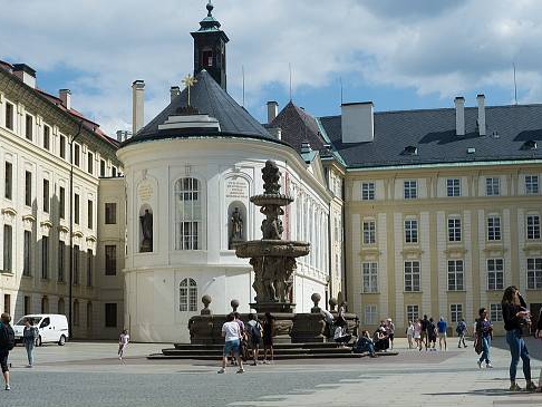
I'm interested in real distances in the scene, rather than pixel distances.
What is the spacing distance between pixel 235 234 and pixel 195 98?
31.4 ft

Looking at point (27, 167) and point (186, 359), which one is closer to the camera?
point (186, 359)

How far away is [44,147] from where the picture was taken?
63.1 m

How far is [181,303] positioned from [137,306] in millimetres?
2892

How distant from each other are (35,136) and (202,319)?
2922 centimetres

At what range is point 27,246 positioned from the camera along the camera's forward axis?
6028 centimetres

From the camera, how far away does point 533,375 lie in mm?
23363

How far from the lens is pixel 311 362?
1230 inches

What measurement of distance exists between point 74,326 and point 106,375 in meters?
40.6

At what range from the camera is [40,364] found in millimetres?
34137

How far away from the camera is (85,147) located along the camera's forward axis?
71.5m

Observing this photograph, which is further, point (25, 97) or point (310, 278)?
point (310, 278)

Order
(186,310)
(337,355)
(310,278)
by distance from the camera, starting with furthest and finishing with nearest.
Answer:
(310,278) > (186,310) > (337,355)

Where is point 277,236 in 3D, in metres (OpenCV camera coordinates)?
(0.21, 1.14, 35.30)

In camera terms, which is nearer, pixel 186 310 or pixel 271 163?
pixel 271 163

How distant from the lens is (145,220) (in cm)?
6096

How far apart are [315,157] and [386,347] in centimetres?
3981

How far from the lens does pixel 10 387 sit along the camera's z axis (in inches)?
851

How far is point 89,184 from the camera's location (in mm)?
71751

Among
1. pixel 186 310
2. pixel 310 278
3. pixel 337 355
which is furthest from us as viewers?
pixel 310 278

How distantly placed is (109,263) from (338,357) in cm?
4117

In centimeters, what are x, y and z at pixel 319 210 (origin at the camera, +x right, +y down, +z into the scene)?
(363, 50, 7779)

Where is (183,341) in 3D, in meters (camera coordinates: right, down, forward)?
(-4.86, 7.68, 57.63)
